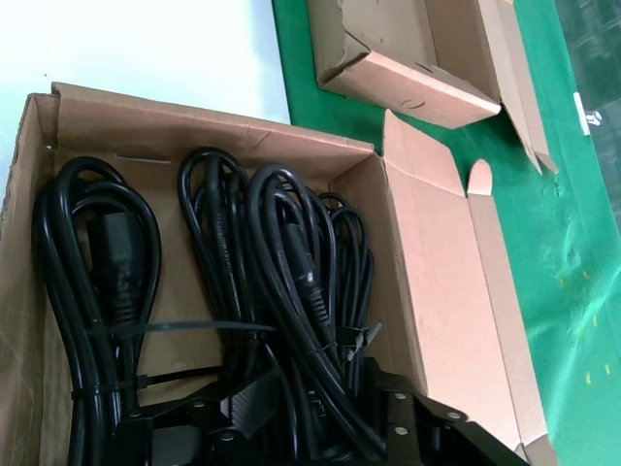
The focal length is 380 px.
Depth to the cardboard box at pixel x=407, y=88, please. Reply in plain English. The cardboard box at pixel x=407, y=88 lies at roughly 11.8 inches from the camera.
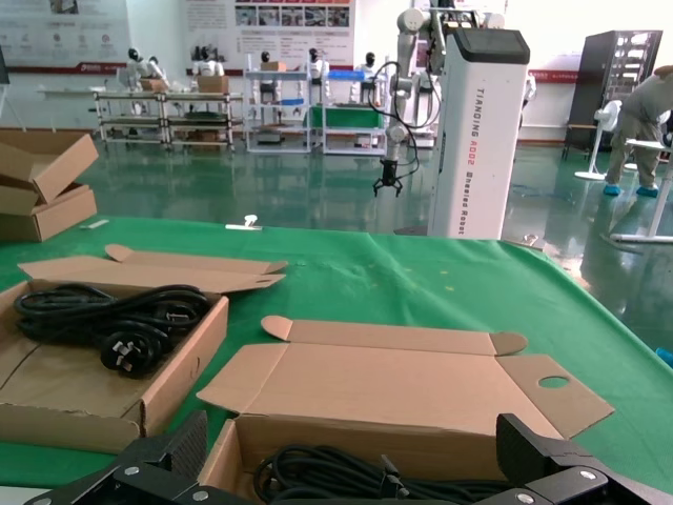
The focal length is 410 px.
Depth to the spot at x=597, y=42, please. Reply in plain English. The spot at x=597, y=42 lies at roughly 199.0 inches from the camera.
